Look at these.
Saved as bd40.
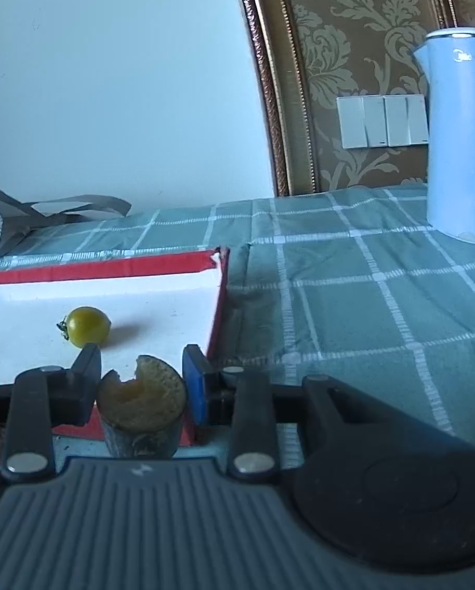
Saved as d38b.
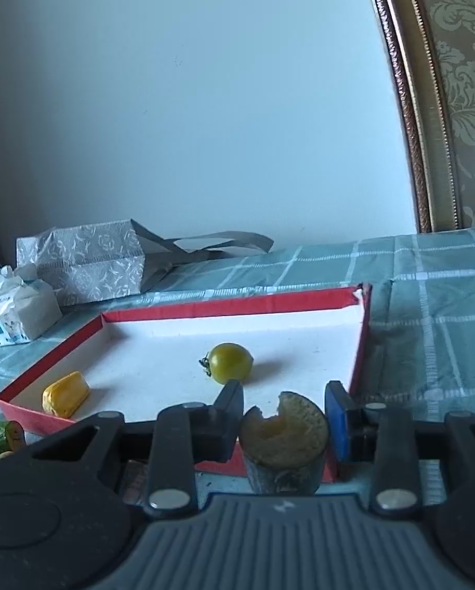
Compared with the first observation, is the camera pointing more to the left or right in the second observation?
Left.
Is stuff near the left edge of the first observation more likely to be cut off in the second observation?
No.
